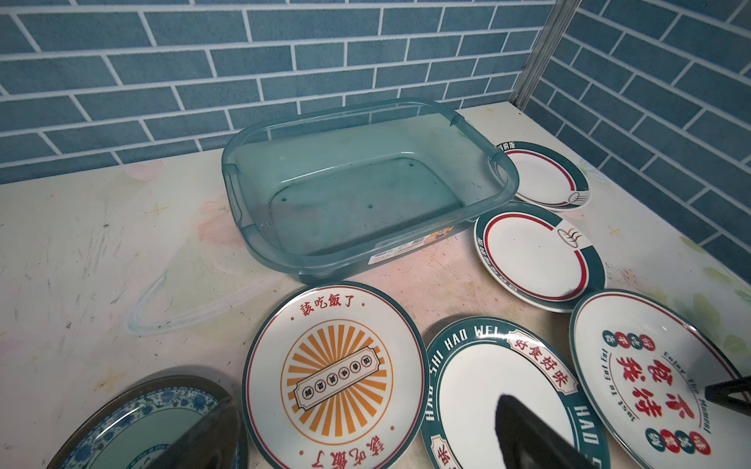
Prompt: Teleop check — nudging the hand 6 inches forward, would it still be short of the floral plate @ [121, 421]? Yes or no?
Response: no

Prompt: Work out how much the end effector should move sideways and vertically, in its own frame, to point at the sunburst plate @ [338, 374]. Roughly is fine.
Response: The gripper should go 1 inch left and 6 inches down.

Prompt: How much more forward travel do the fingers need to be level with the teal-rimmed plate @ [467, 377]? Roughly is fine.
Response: Estimated 5 inches.

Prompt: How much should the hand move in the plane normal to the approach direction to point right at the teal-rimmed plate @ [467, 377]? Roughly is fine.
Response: You'd move 4 inches right and 6 inches down.

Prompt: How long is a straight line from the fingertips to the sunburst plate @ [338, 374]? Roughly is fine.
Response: Estimated at 8 inches.

